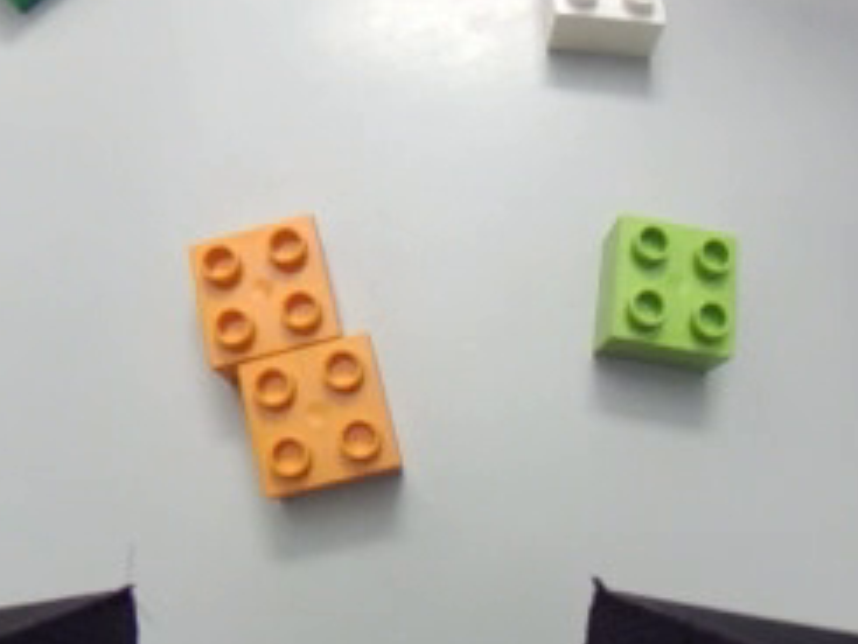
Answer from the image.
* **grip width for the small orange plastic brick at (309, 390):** 3 cm
